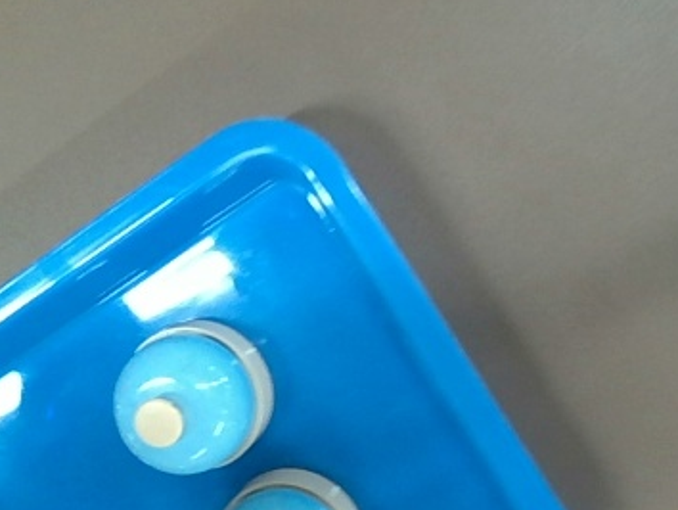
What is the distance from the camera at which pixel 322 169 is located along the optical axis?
281 millimetres

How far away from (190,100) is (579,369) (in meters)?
0.198

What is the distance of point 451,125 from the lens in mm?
298

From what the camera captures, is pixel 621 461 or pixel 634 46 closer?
pixel 634 46

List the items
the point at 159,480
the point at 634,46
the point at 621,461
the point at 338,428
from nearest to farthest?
the point at 634,46 < the point at 621,461 < the point at 338,428 < the point at 159,480

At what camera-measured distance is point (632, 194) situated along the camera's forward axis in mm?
282

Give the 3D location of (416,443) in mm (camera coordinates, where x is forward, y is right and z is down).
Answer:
(316, 34, 81)

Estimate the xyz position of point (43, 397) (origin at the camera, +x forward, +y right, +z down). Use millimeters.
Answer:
(359, -135, 66)

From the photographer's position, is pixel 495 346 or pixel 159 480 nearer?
pixel 495 346

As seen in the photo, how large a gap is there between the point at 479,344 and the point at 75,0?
0.739ft

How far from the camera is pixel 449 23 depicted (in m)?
0.293

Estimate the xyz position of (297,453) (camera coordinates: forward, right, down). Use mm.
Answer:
(332, -17, 88)

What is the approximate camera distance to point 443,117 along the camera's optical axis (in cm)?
29.8

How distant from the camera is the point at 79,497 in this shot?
1.187 feet

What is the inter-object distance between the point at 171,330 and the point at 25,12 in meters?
0.151

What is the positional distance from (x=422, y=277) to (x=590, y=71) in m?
0.106

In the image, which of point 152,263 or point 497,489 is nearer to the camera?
point 497,489

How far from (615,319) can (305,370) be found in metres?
0.133

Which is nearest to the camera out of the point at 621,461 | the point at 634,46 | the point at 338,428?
the point at 634,46

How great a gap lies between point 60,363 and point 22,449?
0.049m

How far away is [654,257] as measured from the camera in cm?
28.3

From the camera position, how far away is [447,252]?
30.4cm

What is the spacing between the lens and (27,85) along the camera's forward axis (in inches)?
13.50
